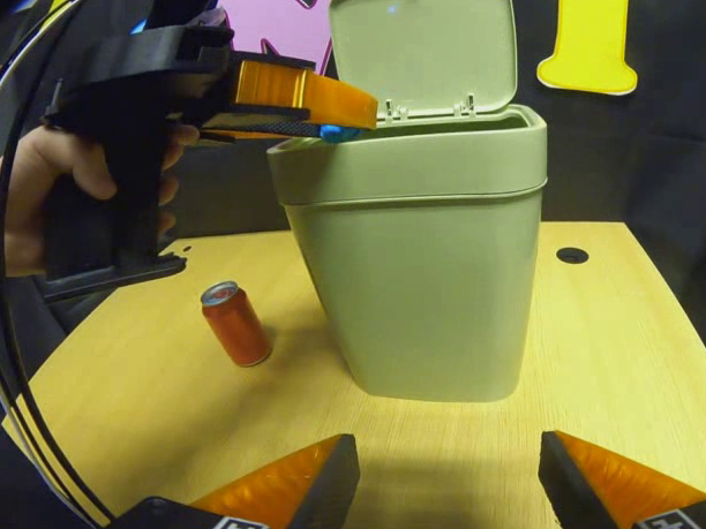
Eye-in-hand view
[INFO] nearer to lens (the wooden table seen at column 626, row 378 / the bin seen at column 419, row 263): bin
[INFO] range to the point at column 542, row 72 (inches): 16.4
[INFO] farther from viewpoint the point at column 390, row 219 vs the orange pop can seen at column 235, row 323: orange pop can seen at column 235, row 323
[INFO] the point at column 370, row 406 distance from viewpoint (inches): 14.9
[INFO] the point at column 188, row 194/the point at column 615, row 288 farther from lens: point at column 188, row 194
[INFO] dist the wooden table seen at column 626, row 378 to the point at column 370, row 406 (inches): 11.3
